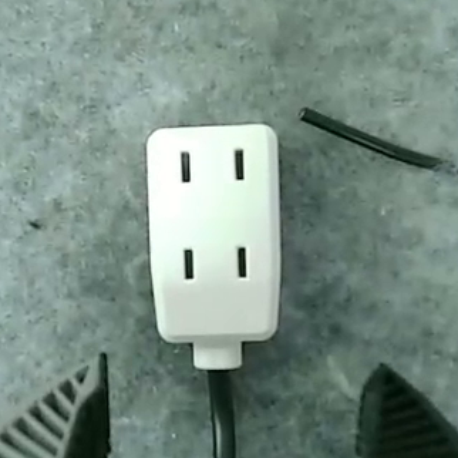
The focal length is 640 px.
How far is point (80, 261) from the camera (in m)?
0.166
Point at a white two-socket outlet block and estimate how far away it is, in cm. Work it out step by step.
Location: (214, 226)
Edges: (211, 126), (219, 369)
Apparent size = sqrt((219 - 211)**2 + (369 - 126)**2) = 243 px
Actual size ~ 5.7 cm
Depth = focal length * actual size / apparent size = 640 * 5.7 / 243 = 15.0 cm
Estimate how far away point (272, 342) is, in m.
0.163
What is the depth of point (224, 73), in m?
0.171
